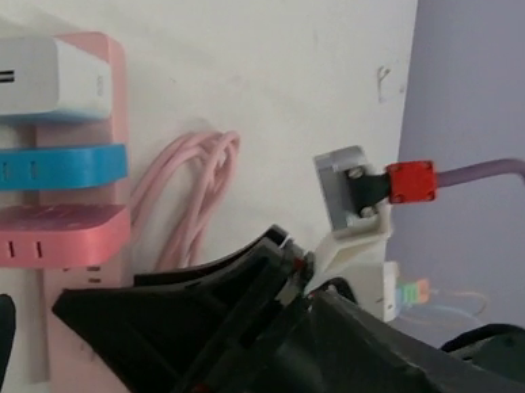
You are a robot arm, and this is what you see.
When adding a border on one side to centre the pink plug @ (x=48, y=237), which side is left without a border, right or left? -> Right
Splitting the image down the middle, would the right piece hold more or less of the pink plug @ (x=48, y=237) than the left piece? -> Less
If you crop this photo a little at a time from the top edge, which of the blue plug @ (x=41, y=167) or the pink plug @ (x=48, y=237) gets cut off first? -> The blue plug
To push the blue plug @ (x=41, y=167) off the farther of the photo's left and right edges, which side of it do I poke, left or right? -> Left
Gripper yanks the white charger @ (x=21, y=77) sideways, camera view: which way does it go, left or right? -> Right
